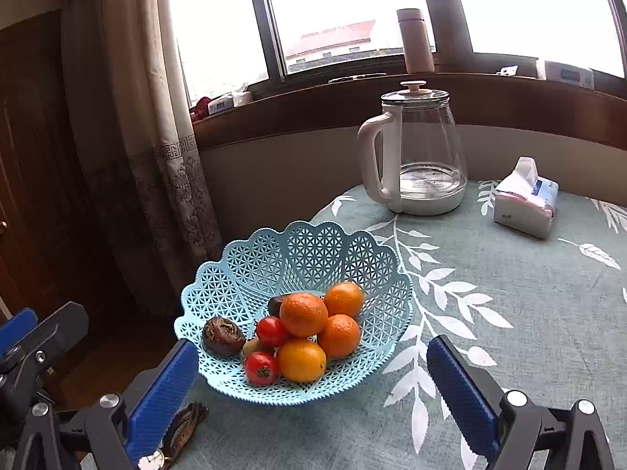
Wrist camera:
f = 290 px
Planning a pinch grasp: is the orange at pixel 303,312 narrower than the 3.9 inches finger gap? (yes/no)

yes

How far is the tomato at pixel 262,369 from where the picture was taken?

roughly 8.3 inches

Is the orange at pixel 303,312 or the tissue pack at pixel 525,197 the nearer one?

the orange

